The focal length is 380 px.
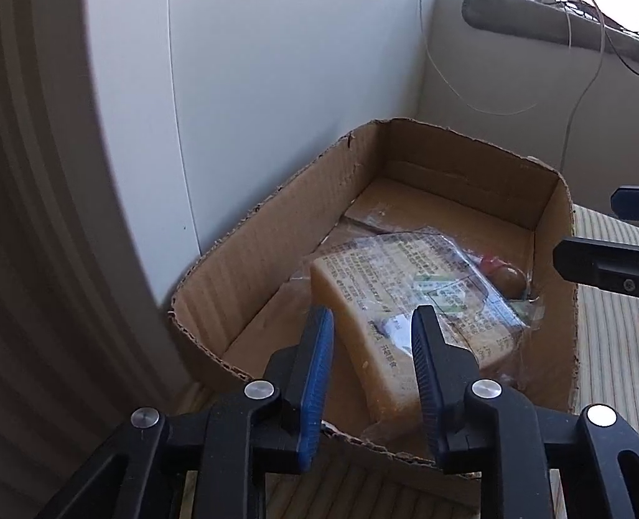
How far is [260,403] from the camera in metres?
0.079

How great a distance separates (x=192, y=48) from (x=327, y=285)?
13.3cm

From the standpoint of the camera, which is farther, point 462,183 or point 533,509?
point 462,183

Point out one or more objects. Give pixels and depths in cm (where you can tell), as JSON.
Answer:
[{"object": "wrapped bread packet", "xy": [417, 296]}, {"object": "open cardboard box", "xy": [557, 203], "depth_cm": 25.2}]

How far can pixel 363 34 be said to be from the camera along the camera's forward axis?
0.295 meters

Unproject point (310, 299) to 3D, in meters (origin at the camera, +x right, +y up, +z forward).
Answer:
(-0.006, -0.025, 0.235)

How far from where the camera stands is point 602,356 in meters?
0.204

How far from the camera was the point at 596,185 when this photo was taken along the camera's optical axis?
0.589 metres

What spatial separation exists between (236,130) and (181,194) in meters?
0.050

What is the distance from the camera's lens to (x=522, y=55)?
0.525 metres

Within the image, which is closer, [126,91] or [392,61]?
[126,91]

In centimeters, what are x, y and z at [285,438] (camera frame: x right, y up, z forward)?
(-0.8, -3.8, 7.5)

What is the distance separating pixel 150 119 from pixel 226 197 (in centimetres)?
7.9

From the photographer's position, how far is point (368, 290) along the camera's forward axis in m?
0.196

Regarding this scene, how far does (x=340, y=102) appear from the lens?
0.305 meters

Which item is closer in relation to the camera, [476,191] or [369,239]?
[369,239]

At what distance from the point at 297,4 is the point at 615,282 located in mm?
211

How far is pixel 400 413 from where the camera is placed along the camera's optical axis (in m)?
0.151
